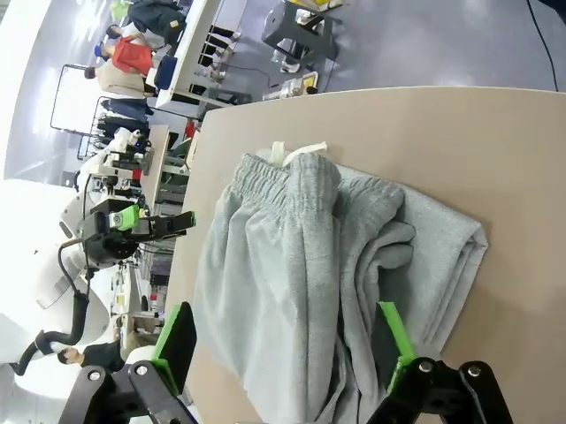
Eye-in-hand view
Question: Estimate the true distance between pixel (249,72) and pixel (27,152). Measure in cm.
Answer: Estimated: 322.3 cm.

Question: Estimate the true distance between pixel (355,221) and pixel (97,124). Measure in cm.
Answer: Estimated: 409.9 cm.

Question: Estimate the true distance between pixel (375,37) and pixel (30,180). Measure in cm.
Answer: Estimated: 402.6 cm.

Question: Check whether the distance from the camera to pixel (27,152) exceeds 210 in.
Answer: No.

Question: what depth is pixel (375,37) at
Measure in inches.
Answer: I'd estimate 58.5 in.

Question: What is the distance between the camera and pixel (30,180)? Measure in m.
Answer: 3.103 m or so.

